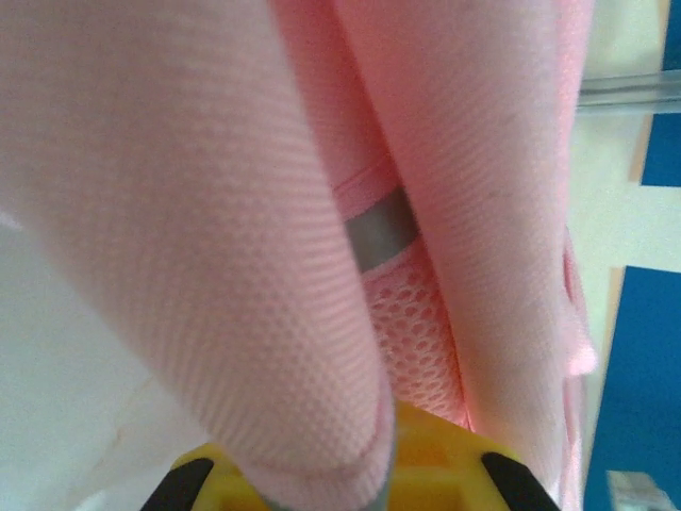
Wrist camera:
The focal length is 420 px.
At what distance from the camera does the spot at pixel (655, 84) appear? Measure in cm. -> 53.8
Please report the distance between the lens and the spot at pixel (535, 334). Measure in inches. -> 2.9
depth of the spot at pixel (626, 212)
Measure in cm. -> 56.7
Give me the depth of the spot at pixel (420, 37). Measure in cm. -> 5.5
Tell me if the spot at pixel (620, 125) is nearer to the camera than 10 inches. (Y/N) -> N
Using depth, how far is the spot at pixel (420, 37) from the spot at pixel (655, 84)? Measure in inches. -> 25.8
